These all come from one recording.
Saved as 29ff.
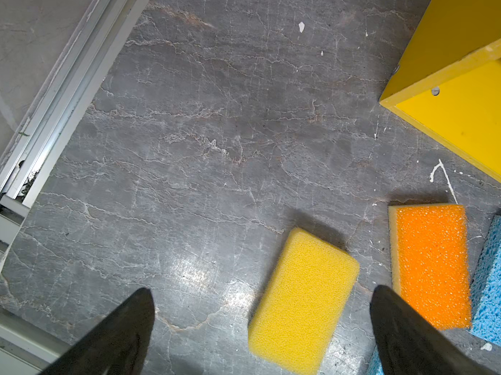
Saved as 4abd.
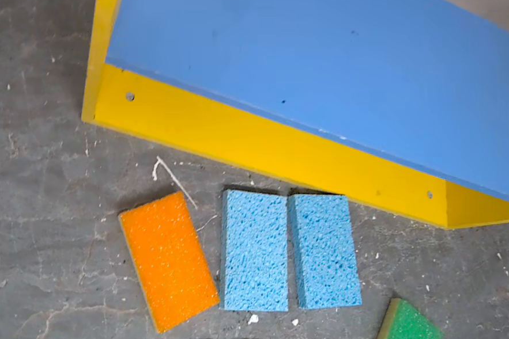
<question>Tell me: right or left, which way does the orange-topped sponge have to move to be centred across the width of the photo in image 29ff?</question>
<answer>Left.</answer>
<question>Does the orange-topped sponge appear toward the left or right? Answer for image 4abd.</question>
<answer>Left.</answer>
